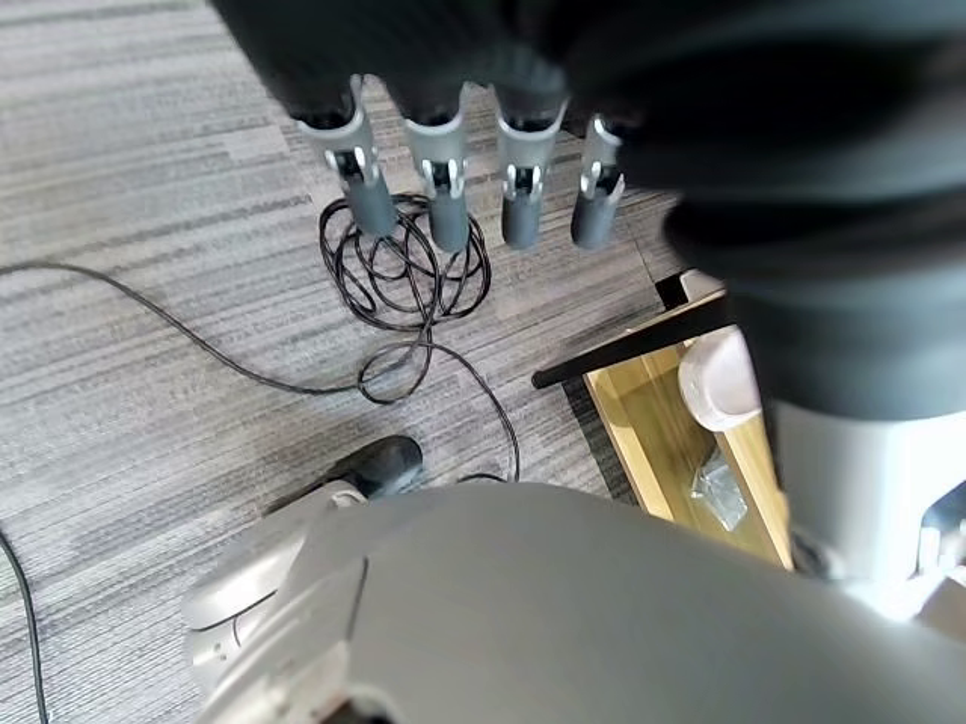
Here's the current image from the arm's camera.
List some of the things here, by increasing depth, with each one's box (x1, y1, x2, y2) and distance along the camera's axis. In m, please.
1. coiled black cable: [0, 193, 521, 724]; 0.645 m
2. wooden box: [586, 347, 791, 567]; 0.654 m
3. clear plastic bag: [690, 446, 747, 532]; 0.666 m

